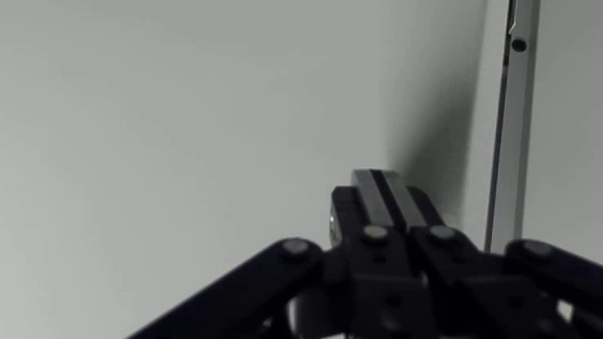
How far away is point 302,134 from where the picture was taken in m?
0.579

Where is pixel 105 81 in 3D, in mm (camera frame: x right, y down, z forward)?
(-218, -99, 605)

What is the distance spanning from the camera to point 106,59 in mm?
614

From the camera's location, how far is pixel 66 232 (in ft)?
1.809

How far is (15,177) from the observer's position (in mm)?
571

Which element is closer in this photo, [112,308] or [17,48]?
[112,308]

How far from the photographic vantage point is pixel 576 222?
0.541 metres

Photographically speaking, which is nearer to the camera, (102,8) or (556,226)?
(556,226)

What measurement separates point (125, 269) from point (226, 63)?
246 mm

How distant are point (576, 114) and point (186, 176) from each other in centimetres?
39.9

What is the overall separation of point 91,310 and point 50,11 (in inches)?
13.92

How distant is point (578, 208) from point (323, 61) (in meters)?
0.288

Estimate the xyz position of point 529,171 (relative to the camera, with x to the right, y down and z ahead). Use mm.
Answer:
(224, 1, 568)

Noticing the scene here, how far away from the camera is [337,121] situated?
58.3cm

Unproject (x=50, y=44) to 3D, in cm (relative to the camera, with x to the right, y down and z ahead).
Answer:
(-29.1, -14.5, 62.2)

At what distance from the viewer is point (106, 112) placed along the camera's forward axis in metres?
0.593

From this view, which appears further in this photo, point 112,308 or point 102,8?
point 102,8

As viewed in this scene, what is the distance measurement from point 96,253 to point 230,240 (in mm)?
133

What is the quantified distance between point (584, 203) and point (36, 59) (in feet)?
1.951

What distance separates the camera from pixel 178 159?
0.576 m

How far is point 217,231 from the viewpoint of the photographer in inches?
21.69
